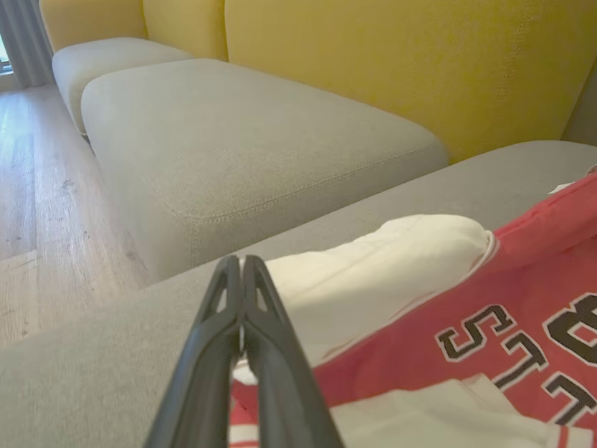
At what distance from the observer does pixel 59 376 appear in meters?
0.220

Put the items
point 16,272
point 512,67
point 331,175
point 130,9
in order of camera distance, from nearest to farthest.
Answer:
point 331,175 → point 512,67 → point 16,272 → point 130,9

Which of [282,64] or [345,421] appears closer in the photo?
[345,421]

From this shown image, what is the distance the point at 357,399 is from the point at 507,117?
66.0 centimetres

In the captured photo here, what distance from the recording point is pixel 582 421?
202 millimetres

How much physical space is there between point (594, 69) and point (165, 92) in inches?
36.42

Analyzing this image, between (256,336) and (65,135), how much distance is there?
6.843ft

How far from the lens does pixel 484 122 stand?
701mm

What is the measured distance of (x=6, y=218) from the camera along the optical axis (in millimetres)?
1034

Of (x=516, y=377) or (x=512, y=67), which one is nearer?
(x=516, y=377)

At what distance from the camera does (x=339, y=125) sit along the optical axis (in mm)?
670

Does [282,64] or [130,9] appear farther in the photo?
[130,9]

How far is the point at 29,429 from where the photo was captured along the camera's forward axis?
0.186 meters

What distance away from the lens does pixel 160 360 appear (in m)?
0.233

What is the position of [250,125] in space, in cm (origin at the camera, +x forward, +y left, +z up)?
(65.7, 9.1, 18.4)

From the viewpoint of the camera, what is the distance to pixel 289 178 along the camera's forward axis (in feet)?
1.758

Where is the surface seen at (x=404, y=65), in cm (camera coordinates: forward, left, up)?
(77.7, -21.6, 32.8)

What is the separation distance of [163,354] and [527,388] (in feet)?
0.755

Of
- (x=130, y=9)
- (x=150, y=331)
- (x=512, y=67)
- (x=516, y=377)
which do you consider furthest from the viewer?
(x=130, y=9)

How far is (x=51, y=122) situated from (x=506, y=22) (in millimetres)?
2198

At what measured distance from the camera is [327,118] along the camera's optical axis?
69.5 centimetres

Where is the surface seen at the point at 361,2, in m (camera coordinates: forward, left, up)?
(0.821, -0.138, 0.494)

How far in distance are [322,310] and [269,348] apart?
0.064 metres
